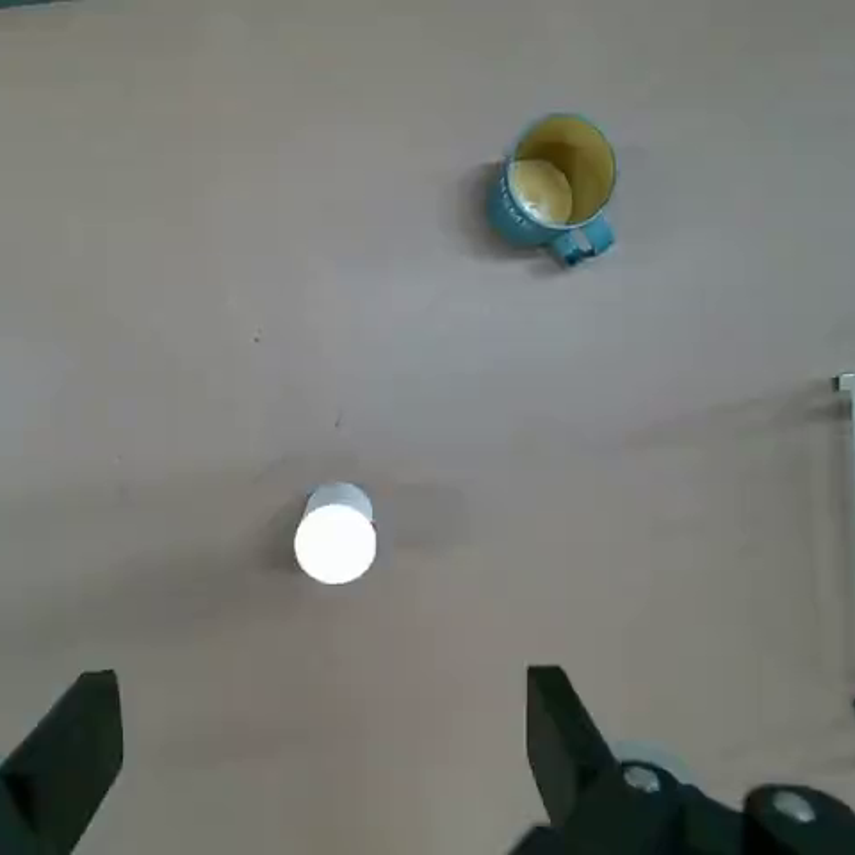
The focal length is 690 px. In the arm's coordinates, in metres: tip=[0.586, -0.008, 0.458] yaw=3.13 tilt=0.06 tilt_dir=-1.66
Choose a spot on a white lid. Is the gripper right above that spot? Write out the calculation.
White lid: pixel (335, 542)
Where the gripper would land: (357, 466)
Offset right in the image ≈ -0.014 m
Offset up in the image ≈ -0.041 m
Image right, in the arm's axes = (cos(yaw), sin(yaw)) = (cos(3.13), sin(3.13)) = (-1.000, 0.012)
Image up, in the arm's axes = (-sin(yaw), cos(yaw)) = (-0.012, -1.000)
Move = offset right × image right + offset up × image up = -0.014 × (-1.000, 0.012) + (-0.041) × (-0.012, -1.000) = (0.014, 0.041) m
Goal = tip + move = (0.586, -0.008) + (0.014, 0.041) = (0.600, 0.033) m
Distance to move = √(0.014² + 0.041²) = 0.043 m
Lined up (within 0.02 m)? 0.043 ≥ 0.02, so no
